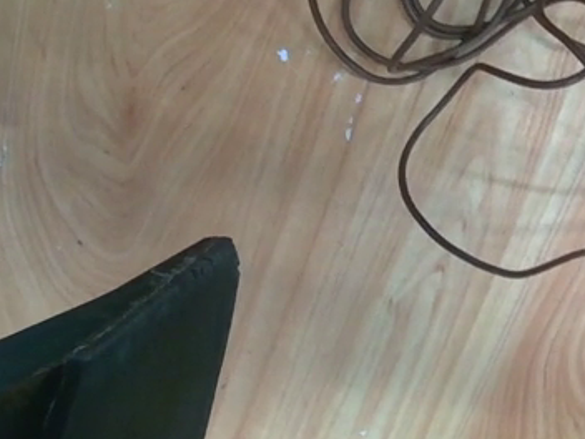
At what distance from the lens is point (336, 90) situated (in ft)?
0.595

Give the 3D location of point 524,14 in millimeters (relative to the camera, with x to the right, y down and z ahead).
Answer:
(57, -50, 167)

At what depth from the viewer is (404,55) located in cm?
17.7

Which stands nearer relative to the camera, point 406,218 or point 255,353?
point 406,218

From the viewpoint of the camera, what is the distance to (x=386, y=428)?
9.09 inches

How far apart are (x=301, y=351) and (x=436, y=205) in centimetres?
6.0

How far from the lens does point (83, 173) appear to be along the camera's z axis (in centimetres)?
19.3

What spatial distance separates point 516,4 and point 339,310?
9.9 centimetres

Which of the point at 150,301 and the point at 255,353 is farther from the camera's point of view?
the point at 255,353

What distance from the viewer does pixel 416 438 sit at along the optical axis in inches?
9.18

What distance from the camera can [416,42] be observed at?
0.175m

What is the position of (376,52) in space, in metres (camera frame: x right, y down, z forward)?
(0.021, -0.041, 0.175)

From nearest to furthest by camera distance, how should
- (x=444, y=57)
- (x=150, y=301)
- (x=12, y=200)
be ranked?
1. (x=150, y=301)
2. (x=444, y=57)
3. (x=12, y=200)

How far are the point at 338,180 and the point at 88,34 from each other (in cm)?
7.0

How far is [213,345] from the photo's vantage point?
5.55 inches

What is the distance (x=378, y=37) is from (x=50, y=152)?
0.087m

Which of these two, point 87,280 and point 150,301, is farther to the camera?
point 87,280

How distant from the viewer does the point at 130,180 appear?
0.194 m

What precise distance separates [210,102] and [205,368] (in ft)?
0.242

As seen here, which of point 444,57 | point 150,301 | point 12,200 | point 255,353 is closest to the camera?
point 150,301

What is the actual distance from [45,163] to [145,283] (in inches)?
3.25

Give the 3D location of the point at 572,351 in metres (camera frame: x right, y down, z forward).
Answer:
(0.088, 0.042, 0.218)

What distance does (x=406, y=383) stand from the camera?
22.3 centimetres
